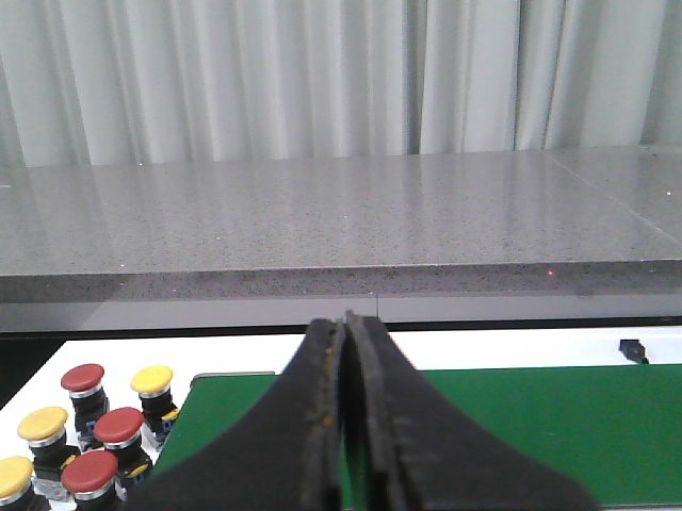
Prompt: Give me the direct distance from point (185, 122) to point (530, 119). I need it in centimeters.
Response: around 79.9 cm

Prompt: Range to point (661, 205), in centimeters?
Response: around 79.1 cm

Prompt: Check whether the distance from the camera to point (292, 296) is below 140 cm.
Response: yep

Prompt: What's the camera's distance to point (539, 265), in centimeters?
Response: around 62.7 cm

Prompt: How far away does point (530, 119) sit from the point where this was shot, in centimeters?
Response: around 121.1 cm

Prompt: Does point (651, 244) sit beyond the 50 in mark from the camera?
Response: nope

